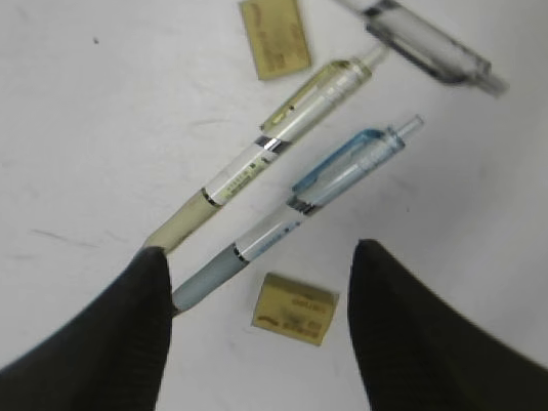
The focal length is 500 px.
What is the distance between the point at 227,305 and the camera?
23.3cm

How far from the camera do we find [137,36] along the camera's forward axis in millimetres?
202

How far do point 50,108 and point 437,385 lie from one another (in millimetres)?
196

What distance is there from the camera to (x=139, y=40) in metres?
0.202

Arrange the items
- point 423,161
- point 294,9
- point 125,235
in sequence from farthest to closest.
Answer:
point 125,235, point 423,161, point 294,9

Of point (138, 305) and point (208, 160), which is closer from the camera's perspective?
point (138, 305)

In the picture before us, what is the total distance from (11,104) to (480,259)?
8.30 inches

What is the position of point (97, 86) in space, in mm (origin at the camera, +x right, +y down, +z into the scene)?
(-74, -50, 209)

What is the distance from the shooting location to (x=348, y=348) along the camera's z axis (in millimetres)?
234

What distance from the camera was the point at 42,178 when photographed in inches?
8.79

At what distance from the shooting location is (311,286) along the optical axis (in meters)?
0.227

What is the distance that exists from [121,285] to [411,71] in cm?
14.7

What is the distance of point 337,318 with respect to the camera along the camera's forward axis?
0.755ft

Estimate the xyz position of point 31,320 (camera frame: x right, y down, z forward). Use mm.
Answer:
(-116, 55, 245)

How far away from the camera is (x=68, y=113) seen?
8.41 inches

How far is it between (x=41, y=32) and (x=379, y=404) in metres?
0.191

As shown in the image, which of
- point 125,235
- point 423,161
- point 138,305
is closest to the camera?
point 138,305

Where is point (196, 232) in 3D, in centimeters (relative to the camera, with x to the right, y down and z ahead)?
(-3.5, 1.2, 22.5)

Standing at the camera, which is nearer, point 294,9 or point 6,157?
point 294,9

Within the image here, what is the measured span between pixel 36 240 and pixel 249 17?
0.140m

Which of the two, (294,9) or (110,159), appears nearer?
(294,9)

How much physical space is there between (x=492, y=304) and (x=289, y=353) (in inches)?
3.60

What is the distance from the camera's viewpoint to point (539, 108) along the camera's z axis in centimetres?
19.7
